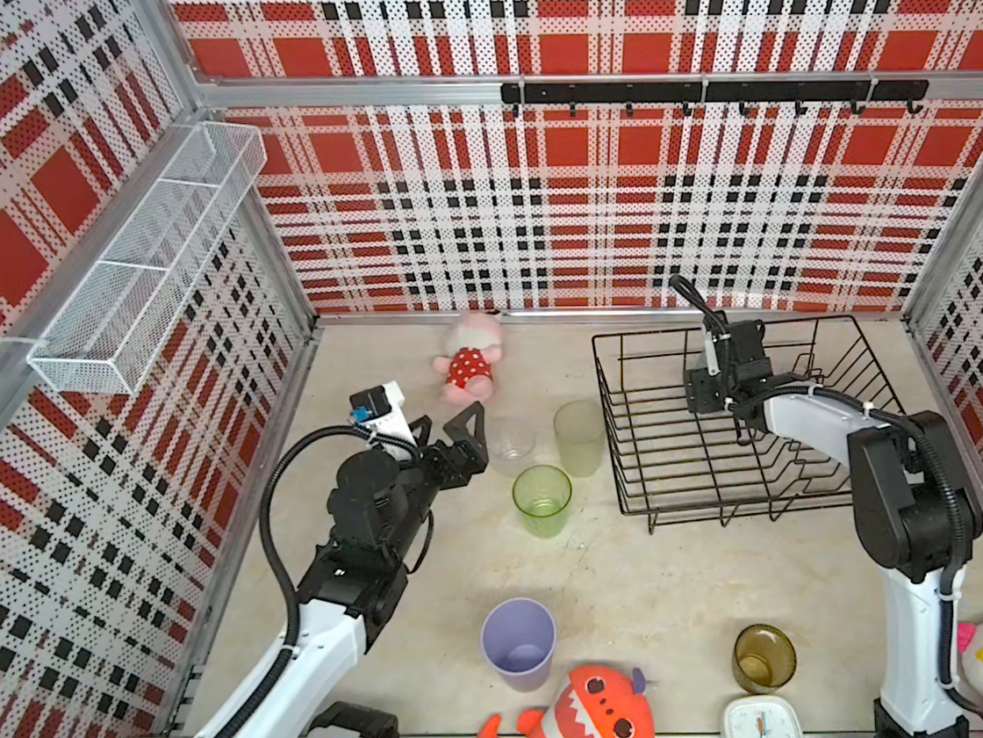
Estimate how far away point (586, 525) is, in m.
0.966
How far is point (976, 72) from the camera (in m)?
0.911
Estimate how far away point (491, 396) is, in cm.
108.4
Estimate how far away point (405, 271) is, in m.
1.209
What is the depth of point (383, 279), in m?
1.226
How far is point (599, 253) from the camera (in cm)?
119.8
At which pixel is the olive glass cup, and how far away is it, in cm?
(764, 660), 83.4 cm
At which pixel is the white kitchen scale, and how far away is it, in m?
(766, 735), 0.751 m
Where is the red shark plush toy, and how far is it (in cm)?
(604, 718), 71.0 cm
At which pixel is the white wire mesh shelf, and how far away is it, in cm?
(109, 332), 70.3 cm
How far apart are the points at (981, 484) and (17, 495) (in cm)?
129.5
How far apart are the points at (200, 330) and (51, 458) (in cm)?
30.7
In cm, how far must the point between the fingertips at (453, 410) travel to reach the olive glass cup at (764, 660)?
51.3
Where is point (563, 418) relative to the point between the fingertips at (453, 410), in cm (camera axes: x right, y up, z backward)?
13.0, -2.0, -16.3
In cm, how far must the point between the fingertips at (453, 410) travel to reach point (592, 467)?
29.8
